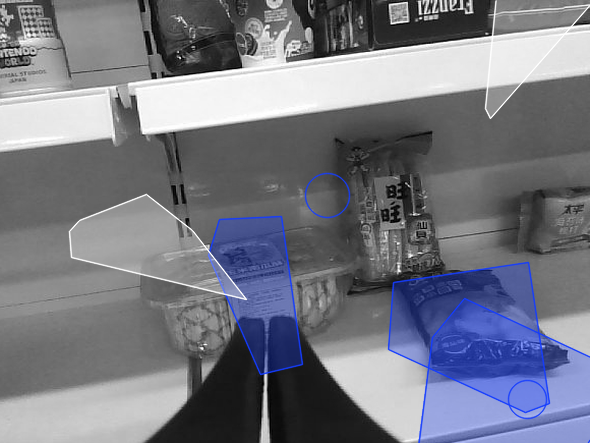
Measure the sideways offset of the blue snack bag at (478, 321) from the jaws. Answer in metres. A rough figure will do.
Right 0.21 m
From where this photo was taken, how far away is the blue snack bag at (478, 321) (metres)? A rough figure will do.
About 0.50 m
